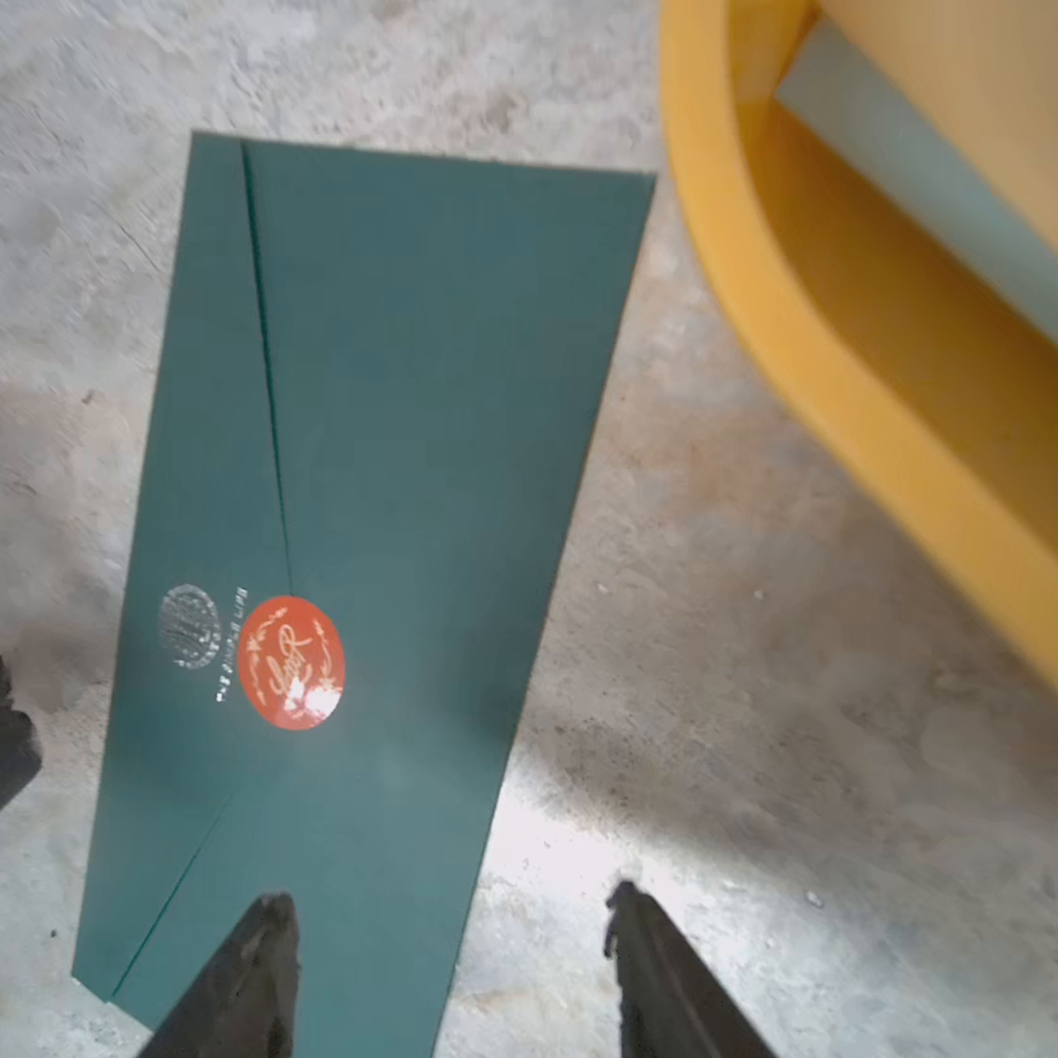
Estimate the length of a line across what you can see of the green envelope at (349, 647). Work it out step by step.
Physical span ~ 18.2 cm
Opposite edges: (302, 962), (423, 158)
Apparent span = sqrt((423 - 302)**2 + (962 - 158)**2) = 813 px
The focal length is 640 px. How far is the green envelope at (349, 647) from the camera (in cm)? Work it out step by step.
Distance = focal length * physical span / apparent span = 640 * 18.2 / 813 = 14.3 cm
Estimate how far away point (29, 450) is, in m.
0.186
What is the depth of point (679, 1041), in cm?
6.7
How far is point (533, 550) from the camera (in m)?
0.136
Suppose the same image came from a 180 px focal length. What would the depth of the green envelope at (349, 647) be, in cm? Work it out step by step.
Distance = focal length * physical span / apparent span = 180 * 18.2 / 813 = 4.0 cm
